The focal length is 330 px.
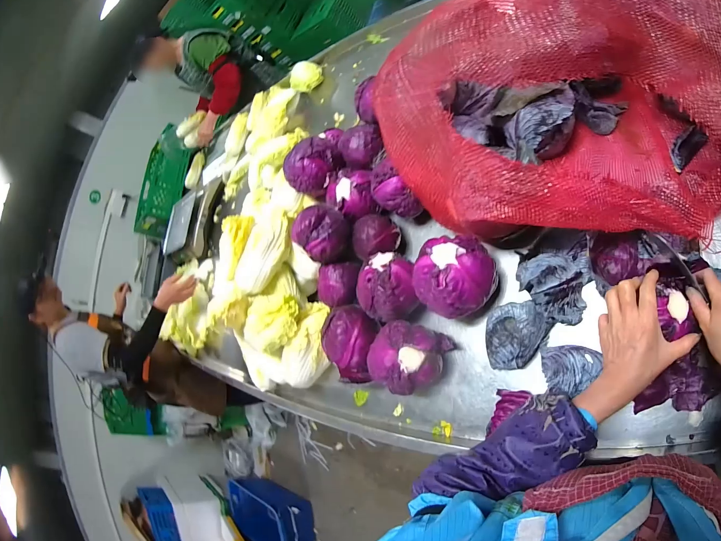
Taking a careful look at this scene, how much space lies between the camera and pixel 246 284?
24.76 inches

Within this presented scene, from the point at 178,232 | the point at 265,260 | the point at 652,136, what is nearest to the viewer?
the point at 652,136

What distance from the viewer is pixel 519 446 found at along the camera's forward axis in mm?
268

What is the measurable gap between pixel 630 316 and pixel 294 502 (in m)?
1.839

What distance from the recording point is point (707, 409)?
218 mm

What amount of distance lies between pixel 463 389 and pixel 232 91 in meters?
1.362

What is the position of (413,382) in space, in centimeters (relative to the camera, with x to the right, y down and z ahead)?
(7.2, 16.3, 45.5)

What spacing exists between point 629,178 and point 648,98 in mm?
192

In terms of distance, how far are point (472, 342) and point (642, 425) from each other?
29.5 cm

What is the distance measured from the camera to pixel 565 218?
337 mm

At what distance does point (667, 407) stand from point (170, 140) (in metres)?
2.226

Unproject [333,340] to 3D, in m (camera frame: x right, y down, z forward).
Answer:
(-0.047, 0.113, 0.534)

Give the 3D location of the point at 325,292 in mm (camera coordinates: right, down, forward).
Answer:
(-64, 39, 606)

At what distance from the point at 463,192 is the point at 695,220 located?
1.066 feet

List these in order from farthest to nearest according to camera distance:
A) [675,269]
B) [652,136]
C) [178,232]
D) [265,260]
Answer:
1. [178,232]
2. [265,260]
3. [652,136]
4. [675,269]

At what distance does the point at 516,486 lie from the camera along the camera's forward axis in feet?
0.813

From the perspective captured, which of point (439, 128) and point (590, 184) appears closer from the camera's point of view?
point (590, 184)

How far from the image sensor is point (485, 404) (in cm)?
44.6

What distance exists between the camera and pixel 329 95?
0.927 m

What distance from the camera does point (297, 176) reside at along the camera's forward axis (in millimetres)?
616

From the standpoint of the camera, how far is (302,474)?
1.588 meters
